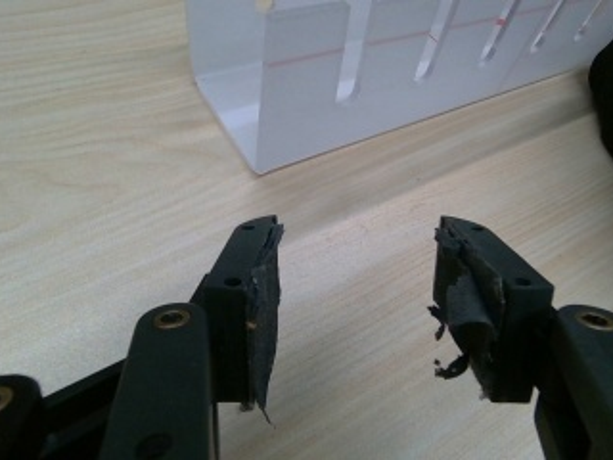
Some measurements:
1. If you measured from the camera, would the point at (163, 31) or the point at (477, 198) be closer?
Should be the point at (477, 198).
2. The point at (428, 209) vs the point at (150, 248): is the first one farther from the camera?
yep
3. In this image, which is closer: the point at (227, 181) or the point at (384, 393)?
The point at (384, 393), it seems.
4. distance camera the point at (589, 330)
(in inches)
Approximately 2.5 inches.
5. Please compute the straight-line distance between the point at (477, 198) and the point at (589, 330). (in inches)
Approximately 5.0 inches.
